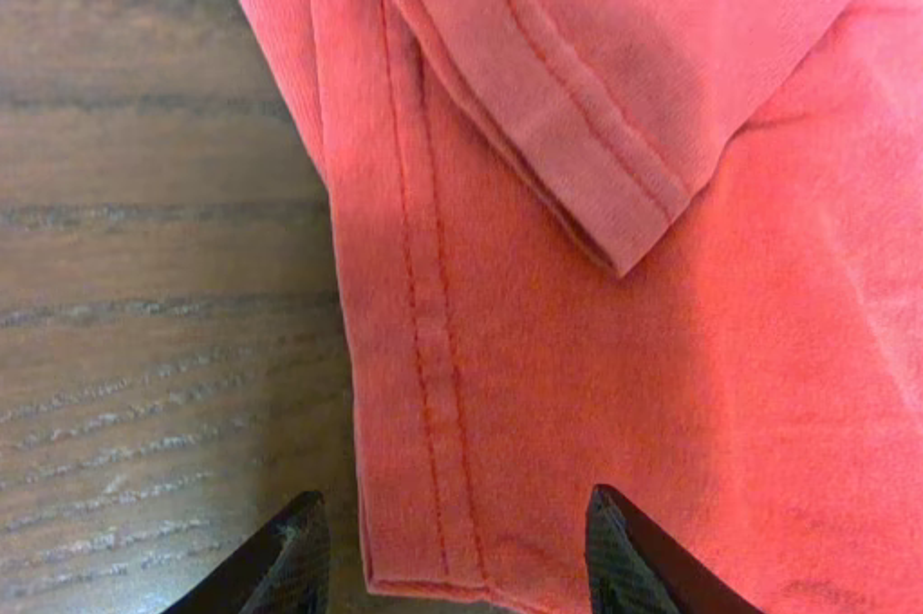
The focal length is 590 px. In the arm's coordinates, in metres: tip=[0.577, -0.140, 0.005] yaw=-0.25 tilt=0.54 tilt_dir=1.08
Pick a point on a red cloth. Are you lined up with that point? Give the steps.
Red cloth: pixel (781, 381)
Going straight down, the gripper lands at: (450, 534)
Offset right in the image ≈ 0.061 m
Offset up in the image ≈ 0.026 m
Image right, in the arm's axes = (cos(yaw), sin(yaw)) = (cos(-0.25), sin(-0.25)) = (0.969, -0.247)
Image up, in the arm's axes = (-sin(yaw), cos(yaw)) = (0.247, 0.969)
Move = offset right × image right + offset up × image up = 0.061 × (0.969, -0.247) + 0.026 × (0.247, 0.969) = (0.066, 0.010) m
Target = tip + move = (0.577, -0.140) + (0.066, 0.010) = (0.643, -0.130) m
Distance to move = √(0.066² + 0.010²) = 0.067 m
Lined up (within 0.02 m)? 0.067 ≥ 0.02, so no
